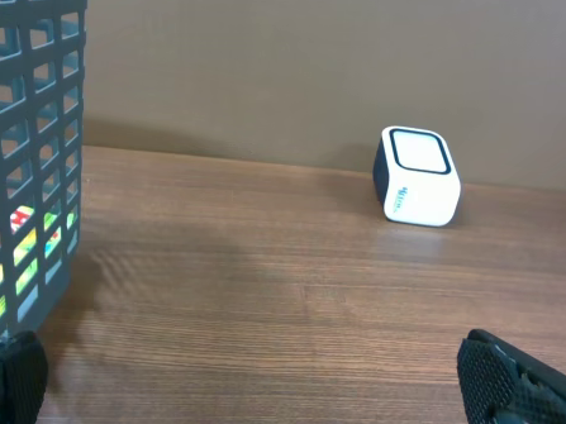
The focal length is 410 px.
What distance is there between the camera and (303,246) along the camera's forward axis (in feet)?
1.48

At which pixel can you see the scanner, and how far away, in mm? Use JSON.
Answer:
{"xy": [417, 176], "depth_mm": 508}

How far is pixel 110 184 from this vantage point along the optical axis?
0.50m

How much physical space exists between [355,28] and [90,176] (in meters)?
0.40

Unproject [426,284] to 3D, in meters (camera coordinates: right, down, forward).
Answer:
(0.144, 0.073, 0.426)

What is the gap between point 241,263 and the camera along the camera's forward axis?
0.41 metres

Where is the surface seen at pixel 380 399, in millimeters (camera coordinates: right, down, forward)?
(69, 134, 298)

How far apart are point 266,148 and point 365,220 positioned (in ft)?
0.66

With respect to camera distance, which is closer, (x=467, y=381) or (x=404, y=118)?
(x=467, y=381)

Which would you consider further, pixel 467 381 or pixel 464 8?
pixel 464 8

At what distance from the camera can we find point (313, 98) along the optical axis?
23.34 inches

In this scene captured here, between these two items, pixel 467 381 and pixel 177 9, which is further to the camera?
pixel 177 9

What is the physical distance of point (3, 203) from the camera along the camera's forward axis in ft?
0.68

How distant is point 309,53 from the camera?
56.0 centimetres

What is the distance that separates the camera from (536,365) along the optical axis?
3.09 inches

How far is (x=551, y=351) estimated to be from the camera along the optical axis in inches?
14.52

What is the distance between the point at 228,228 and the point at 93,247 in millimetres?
143

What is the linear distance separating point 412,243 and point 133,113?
421mm
